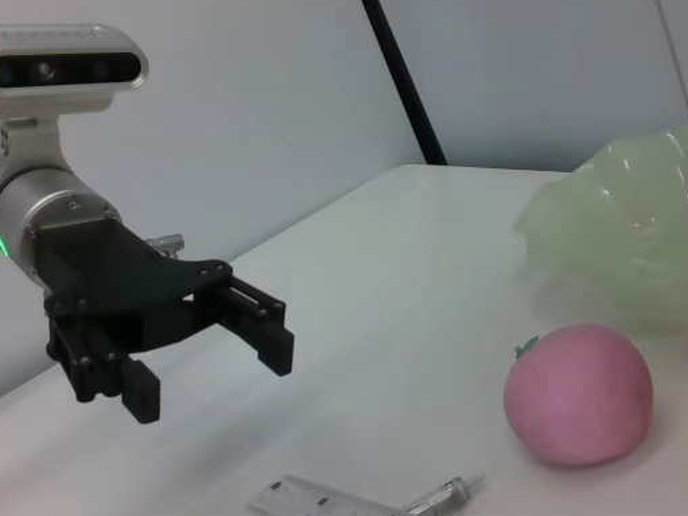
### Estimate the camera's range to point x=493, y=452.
42 centimeters

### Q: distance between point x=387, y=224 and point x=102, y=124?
30 centimeters

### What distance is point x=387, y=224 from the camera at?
80 centimeters

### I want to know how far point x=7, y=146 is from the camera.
41 centimeters

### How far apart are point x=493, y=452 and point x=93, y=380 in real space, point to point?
20 centimeters

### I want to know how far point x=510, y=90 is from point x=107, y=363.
56 centimeters

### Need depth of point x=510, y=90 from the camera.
78 centimeters

